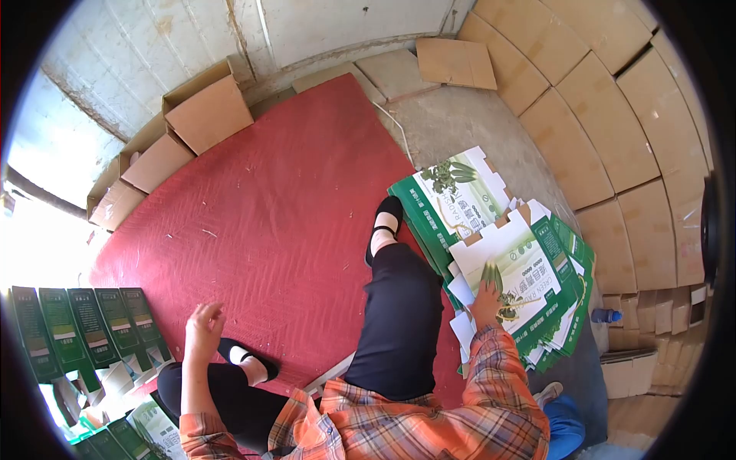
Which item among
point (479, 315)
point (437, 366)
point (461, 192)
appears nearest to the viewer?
point (479, 315)

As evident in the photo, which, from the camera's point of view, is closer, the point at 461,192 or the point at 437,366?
the point at 437,366

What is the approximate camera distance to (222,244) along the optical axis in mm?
715

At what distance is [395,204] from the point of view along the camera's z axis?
29.81 inches

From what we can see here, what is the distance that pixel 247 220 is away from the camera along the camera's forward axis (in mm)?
737

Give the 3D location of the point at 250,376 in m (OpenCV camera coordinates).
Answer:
(-0.303, 0.403, 0.493)

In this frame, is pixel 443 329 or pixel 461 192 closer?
pixel 443 329

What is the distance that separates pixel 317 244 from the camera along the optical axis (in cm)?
74.4

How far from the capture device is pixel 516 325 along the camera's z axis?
0.59 meters

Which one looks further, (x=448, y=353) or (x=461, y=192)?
(x=461, y=192)

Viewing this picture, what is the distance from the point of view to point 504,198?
80.5 cm

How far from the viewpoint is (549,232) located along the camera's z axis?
70.7 centimetres

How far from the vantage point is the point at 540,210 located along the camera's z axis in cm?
74.0

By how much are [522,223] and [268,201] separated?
0.92 m

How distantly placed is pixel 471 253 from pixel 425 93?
0.73 metres

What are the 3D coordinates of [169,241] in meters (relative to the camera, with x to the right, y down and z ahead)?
(-0.734, 0.050, 0.677)

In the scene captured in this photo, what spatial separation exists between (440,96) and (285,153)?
0.73 metres

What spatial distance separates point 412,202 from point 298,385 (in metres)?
0.73

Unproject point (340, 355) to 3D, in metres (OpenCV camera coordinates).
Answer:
(-0.069, 0.411, 0.684)

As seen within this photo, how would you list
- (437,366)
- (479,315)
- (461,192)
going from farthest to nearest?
(461,192) → (437,366) → (479,315)

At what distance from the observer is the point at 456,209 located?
77.3 centimetres

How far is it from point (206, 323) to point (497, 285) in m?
0.79

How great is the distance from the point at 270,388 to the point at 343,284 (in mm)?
471
